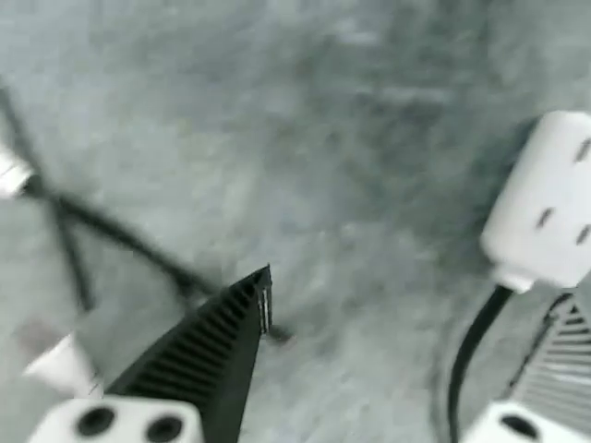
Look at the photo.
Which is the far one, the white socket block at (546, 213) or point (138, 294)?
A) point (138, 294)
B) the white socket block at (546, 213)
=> A
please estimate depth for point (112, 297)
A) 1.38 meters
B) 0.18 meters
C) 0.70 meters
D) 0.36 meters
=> B
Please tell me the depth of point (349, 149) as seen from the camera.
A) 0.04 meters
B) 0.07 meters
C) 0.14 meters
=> C
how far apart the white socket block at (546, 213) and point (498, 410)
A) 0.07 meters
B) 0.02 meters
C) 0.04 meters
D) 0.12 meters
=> A
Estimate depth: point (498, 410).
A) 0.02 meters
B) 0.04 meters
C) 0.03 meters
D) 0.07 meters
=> D
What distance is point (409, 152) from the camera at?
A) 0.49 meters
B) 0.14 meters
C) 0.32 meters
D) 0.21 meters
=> B
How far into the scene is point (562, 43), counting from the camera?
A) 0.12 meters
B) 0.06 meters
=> A
